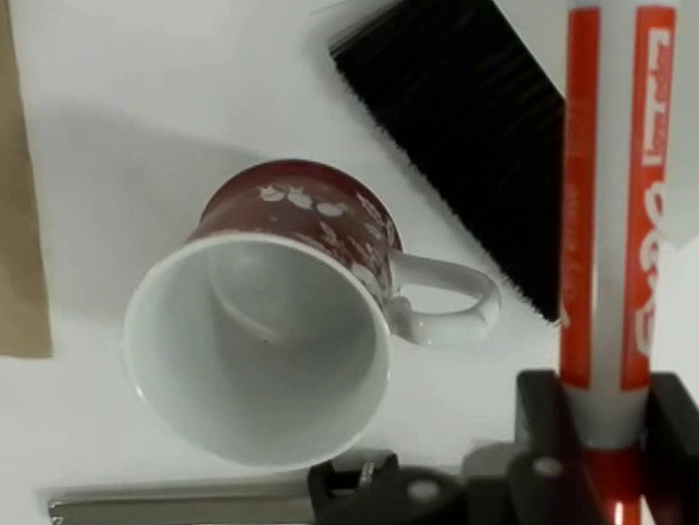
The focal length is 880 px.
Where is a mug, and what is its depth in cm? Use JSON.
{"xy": [268, 309], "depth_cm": 37.3}
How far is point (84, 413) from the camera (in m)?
0.419
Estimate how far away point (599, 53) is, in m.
0.141
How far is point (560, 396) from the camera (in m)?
0.155
